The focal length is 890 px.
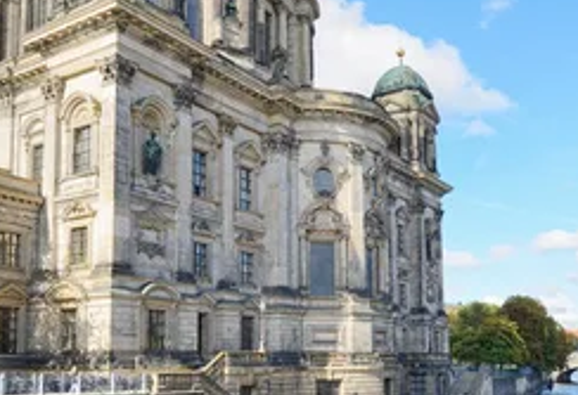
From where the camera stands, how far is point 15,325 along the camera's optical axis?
4458 cm

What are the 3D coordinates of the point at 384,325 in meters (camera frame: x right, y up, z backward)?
(6.53, -8.75, -61.05)

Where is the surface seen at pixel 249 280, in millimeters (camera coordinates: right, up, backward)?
(-2392, -5006, -53658)

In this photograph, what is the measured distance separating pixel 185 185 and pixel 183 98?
15.7 feet

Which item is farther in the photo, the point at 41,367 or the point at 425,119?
the point at 425,119

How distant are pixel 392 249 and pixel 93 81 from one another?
3085 cm

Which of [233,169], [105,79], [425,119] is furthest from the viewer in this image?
[425,119]

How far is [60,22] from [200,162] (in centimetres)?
1105

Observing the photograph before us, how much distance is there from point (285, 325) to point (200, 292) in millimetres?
8676

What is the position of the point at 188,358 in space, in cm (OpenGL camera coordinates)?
(-521, -830, -4568)

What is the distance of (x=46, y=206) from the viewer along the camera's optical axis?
4559 centimetres

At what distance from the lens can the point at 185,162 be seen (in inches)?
1883

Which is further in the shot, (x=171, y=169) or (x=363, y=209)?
(x=363, y=209)

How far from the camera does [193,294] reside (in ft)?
154

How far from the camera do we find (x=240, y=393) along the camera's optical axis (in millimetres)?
49860

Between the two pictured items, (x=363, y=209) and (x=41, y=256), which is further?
(x=363, y=209)

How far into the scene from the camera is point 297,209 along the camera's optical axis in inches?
2256

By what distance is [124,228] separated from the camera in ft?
140

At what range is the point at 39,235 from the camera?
45635 millimetres

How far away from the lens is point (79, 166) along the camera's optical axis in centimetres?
4484

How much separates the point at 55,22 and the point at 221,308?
18019 millimetres

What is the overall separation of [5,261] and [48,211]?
3.29m

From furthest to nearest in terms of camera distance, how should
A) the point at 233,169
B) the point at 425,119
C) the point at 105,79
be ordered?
the point at 425,119
the point at 233,169
the point at 105,79
